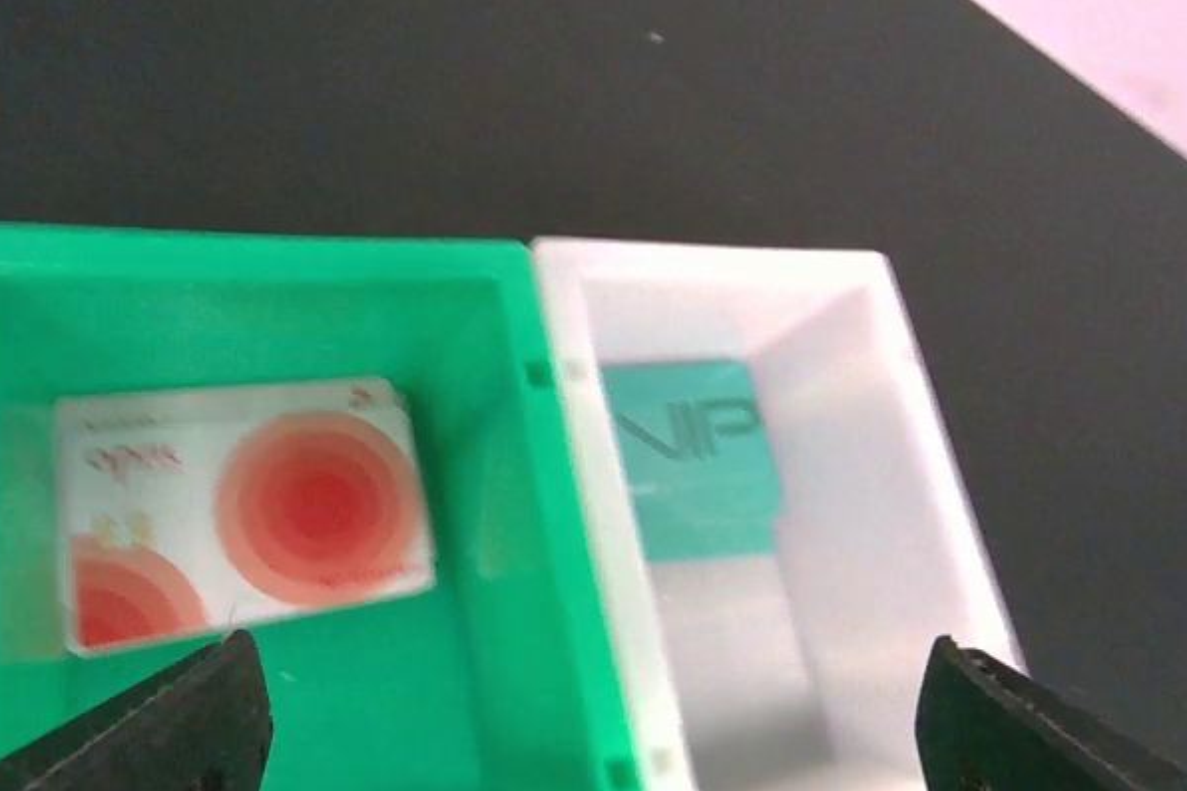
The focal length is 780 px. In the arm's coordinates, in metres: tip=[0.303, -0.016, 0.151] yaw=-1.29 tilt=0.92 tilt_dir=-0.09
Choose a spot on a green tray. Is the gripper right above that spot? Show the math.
Green tray: pixel (528, 728)
Going straight down, the gripper lands at: (381, 710)
Gap right in the image ≈ 0.029 m
Gap up in the image ≈ -0.005 m
Image right, in the arm's axes = (cos(yaw), sin(yaw)) = (cos(-1.29), sin(-1.29)) = (0.277, -0.961)
Image up, in the arm's axes = (-sin(yaw), cos(yaw)) = (0.961, 0.277)
Move = gap right · image right + gap up · image up = 0.029 · (0.277, -0.961) + (-0.005) · (0.961, 0.277) = (0.003, -0.029) m
New position = tip + move = (0.303, -0.016) + (0.003, -0.029) = (0.306, -0.045) m
Distance to move = √(0.003² + (-0.029)²) = 0.029 m
Lined up (within 0.02 m)? 0.029 ≥ 0.02, so no
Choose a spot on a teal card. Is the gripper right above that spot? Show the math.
Teal card: pixel (696, 457)
Going straight down, the gripper lands at: (381, 710)
Gap right in the image ≈ 0.093 m
Gap up in the image ≈ 0.082 m
Image right, in the arm's axes = (cos(yaw), sin(yaw)) = (cos(-1.29), sin(-1.29)) = (0.277, -0.961)
Image up, in the arm's axes = (-sin(yaw), cos(yaw)) = (0.961, 0.277)
Move = gap right · image right + gap up · image up = 0.093 · (0.277, -0.961) + 0.082 · (0.961, 0.277) = (0.105, -0.067) m
New position = tip + move = (0.303, -0.016) + (0.105, -0.067) = (0.408, -0.083) m
Distance to move = √(0.105² + (-0.067)²) = 0.125 m
Lined up (within 0.02 m)? 0.125 ≥ 0.02, so no
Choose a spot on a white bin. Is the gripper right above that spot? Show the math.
White bin: pixel (857, 532)
Going straight down, the gripper lands at: (381, 710)
Gap right in the image ≈ 0.139 m
Gap up in the image ≈ 0.056 m
Image right, in the arm's axes = (cos(yaw), sin(yaw)) = (cos(-1.29), sin(-1.29)) = (0.277, -0.961)
Image up, in the arm's axes = (-sin(yaw), cos(yaw)) = (0.961, 0.277)
Move = gap right · image right + gap up · image up = 0.139 · (0.277, -0.961) + 0.056 · (0.961, 0.277) = (0.092, -0.118) m
New position = tip + move = (0.303, -0.016) + (0.092, -0.118) = (0.395, -0.134) m
Distance to move = √(0.092² + (-0.118)²) = 0.150 m
Lined up (within 0.02 m)? 0.150 ≥ 0.02, so no
